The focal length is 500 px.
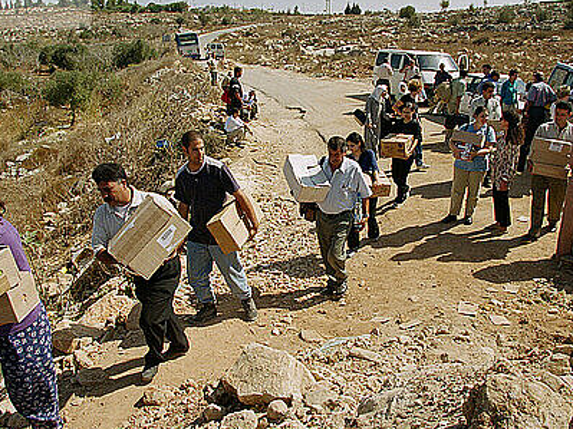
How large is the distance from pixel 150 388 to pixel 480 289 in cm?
342

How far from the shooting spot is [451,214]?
711cm

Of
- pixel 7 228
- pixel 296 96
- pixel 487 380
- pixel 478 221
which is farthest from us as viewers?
pixel 296 96

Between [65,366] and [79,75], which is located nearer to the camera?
[65,366]

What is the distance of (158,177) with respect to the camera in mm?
9457

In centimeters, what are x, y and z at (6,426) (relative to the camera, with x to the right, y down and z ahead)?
(-211, 160, 392)

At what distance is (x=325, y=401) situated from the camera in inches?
132

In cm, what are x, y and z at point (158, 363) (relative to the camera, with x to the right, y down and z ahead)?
(-104, 122, 419)

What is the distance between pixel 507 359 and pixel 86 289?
5097 millimetres

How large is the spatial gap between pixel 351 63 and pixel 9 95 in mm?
17790

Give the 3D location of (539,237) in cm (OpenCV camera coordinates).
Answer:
(331, 30, 647)

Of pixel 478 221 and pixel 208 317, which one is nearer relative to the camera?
pixel 208 317

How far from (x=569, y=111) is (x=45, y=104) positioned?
21.1 m

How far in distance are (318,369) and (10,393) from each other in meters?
2.10

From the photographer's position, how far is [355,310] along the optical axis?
5.15 meters

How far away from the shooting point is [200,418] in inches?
137

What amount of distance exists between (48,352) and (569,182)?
17.5 ft

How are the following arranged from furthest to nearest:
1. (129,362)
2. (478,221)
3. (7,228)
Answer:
(478,221), (129,362), (7,228)

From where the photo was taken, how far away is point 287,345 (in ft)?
15.1

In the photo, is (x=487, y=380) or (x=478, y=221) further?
(x=478, y=221)

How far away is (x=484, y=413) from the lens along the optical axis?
218 cm

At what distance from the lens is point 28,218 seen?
890 cm

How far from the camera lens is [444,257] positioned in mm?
6133
